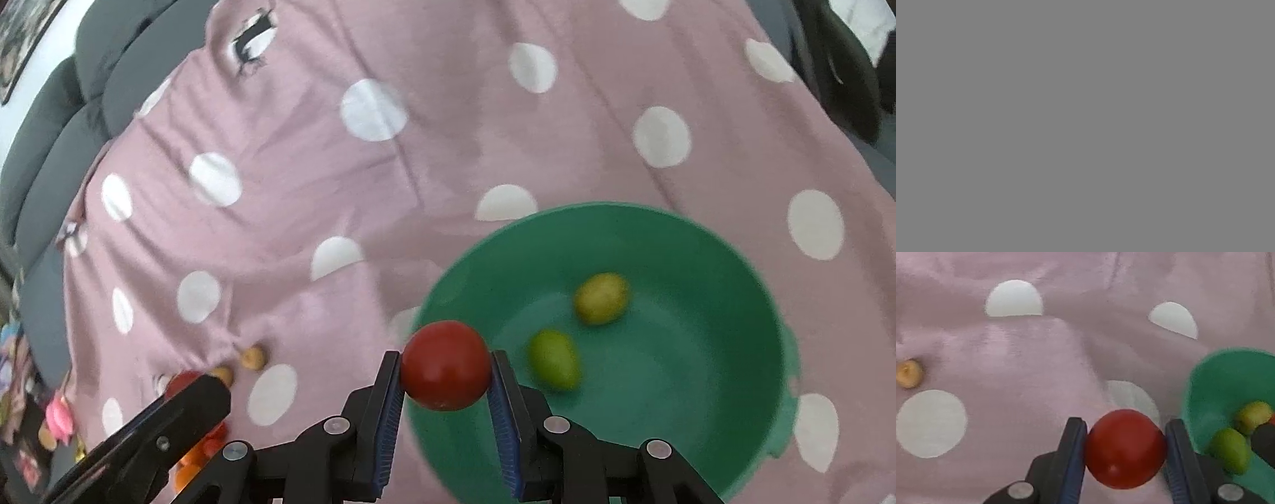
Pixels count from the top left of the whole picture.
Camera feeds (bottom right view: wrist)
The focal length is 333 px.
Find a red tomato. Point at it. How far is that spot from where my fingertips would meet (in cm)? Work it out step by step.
Where the fingertips would meet: at (1129, 432), depth ≈ 13.1 cm
Red tomato: at (1125, 448), depth ≈ 10.8 cm
Forward = object depth − fingertip depth = 10.8 − 13.1 = -2.3 cm
Right of the fingertips ≈ -0.1 cm
Down from the fingertips ≈ 0.0 cm
Straight-line distance = √(forward² + right² + down²) = √((-2.3)² + (-0.1)² + 0.0²) = 2.3 cm
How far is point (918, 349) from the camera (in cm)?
27.0
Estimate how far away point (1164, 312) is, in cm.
44.6
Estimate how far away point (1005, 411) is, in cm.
28.0
